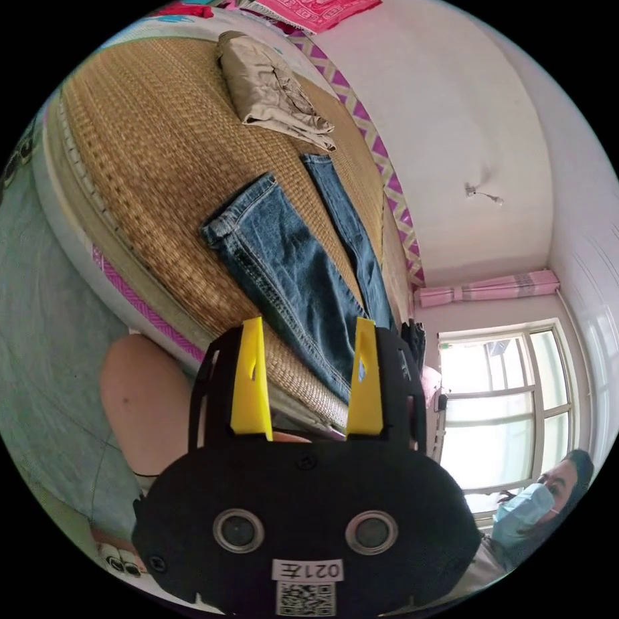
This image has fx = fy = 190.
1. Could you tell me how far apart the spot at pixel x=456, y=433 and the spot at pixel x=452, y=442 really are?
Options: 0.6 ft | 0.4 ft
0.4 ft
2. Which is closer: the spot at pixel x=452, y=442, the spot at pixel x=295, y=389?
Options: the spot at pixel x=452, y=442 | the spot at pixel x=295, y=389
the spot at pixel x=295, y=389
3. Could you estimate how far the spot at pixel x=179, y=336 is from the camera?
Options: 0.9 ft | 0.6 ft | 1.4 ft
0.6 ft
